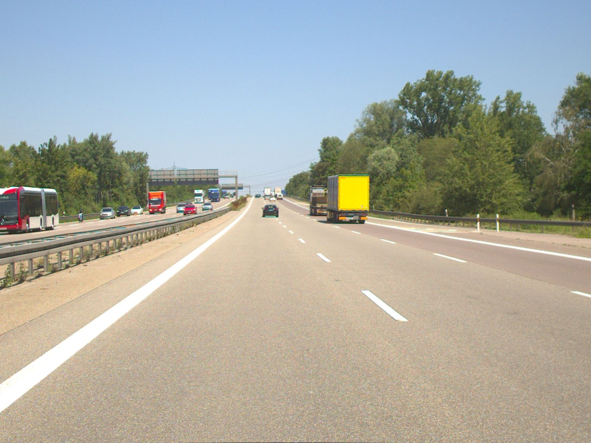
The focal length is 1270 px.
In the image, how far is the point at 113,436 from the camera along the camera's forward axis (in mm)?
8391

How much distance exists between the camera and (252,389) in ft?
34.6

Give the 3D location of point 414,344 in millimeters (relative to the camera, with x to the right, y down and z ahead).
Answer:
(1320, 1357, 14044)

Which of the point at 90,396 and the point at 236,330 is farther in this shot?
the point at 236,330

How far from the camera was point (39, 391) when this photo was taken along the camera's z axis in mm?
10326

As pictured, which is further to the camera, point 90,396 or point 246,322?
point 246,322

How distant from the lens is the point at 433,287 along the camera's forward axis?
78.3 feet

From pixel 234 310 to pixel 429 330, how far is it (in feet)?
11.8

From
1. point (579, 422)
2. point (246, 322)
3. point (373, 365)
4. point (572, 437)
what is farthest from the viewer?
point (246, 322)

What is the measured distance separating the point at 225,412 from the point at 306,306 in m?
9.79

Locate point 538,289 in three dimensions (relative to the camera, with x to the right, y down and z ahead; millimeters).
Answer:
(4537, 1257, 23676)

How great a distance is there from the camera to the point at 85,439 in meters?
8.17

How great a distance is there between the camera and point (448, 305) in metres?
19.6

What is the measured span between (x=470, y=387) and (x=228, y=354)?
3.03m

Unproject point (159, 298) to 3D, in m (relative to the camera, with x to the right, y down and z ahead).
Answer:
(-2.24, 1.26, 20.74)

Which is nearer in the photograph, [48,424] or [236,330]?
[48,424]

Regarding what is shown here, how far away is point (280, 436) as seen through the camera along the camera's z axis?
847 centimetres

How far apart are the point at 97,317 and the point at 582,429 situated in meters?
9.52

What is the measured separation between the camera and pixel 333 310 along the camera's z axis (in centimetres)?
1840

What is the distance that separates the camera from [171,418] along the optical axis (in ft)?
29.9

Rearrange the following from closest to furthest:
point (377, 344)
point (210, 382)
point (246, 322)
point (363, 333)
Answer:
point (210, 382)
point (377, 344)
point (363, 333)
point (246, 322)

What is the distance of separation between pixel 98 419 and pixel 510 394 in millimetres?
3460

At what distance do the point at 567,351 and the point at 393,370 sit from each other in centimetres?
267
